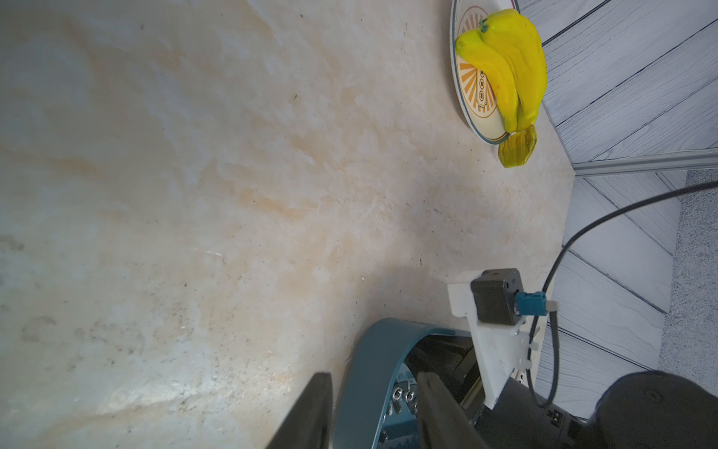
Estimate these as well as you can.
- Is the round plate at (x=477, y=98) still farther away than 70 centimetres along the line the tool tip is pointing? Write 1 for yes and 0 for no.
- 0
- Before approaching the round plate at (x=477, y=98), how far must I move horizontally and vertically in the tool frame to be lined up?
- right: 6.0 inches; up: 3.4 inches
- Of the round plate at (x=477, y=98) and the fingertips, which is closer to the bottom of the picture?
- the fingertips
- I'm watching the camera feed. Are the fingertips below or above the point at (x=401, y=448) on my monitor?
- above
